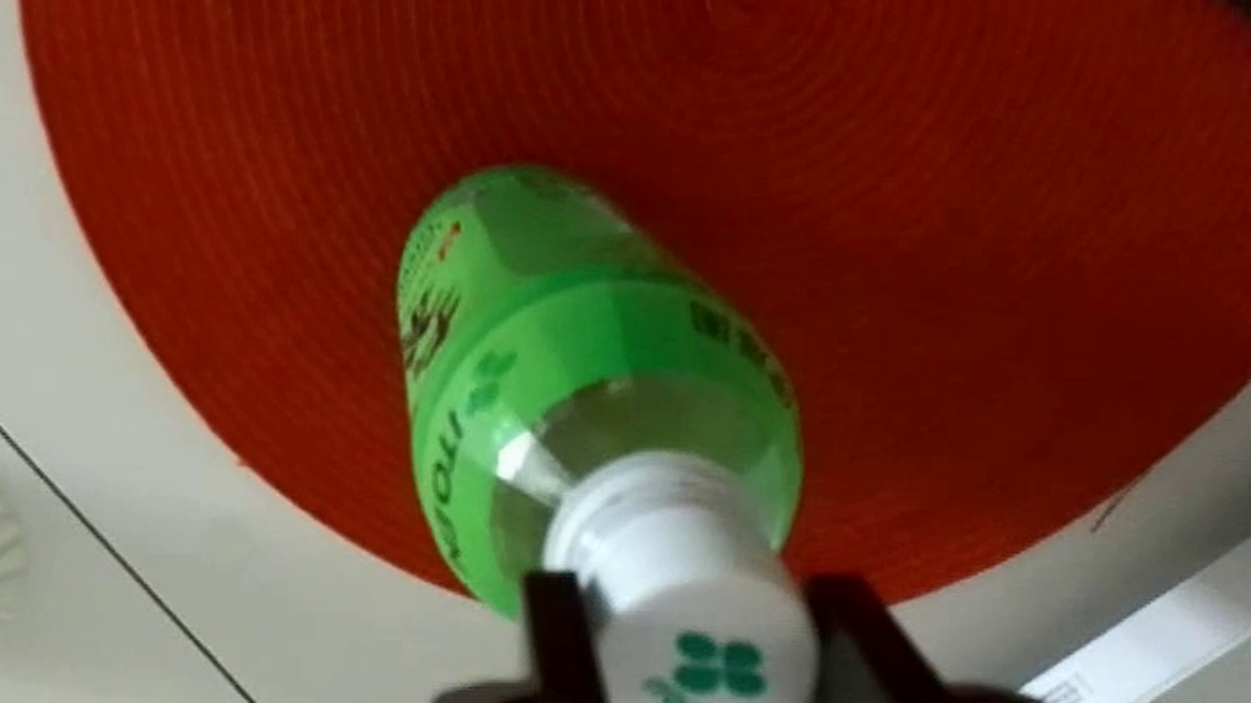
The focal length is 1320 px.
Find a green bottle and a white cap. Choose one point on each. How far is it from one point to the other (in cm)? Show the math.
Green bottle: at (608, 450), depth: about 20.2 cm
White cap: at (696, 603), depth: about 16.1 cm
Gap across the image: about 2.2 cm
Depth gap = 20.2 - 16.1 = 4.1 cm
Distance = sqrt(gap across the image^2 + depth gap^2) = sqrt(2.2^2 + 4.1^2) = 4.7 cm
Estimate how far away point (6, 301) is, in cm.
36.4
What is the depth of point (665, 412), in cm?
20.5
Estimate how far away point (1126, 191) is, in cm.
35.6
